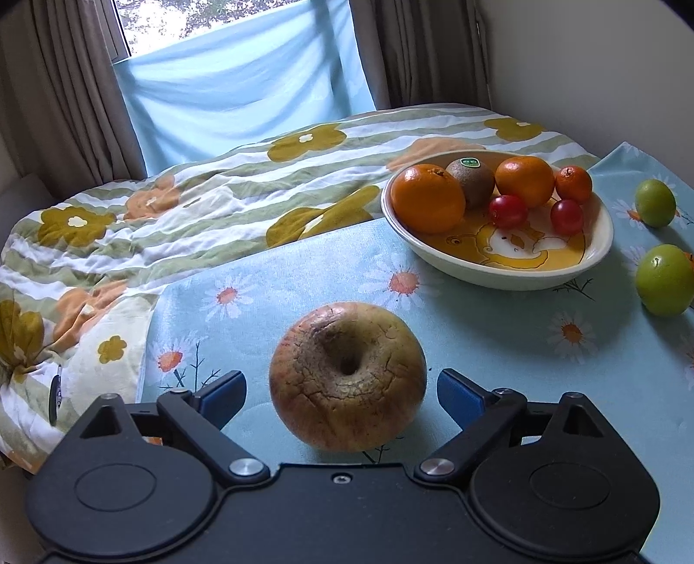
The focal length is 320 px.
Measured from the camera, the point at x=178, y=152 is 128.5 centimetres away.
Looking at the point at x=106, y=242 and the point at x=493, y=92, the one further back is the point at x=493, y=92.
Along the camera's viewing axis, the point at x=564, y=303 is 19.1 centimetres out.
Of the point at x=474, y=331 and the point at x=558, y=394, nearest the camera position is the point at x=558, y=394.
The camera sees the point at x=227, y=149 at a depth of 133.7 centimetres.
The vector from the point at x=474, y=331 to the point at x=106, y=242 has a length of 103.6 centimetres.
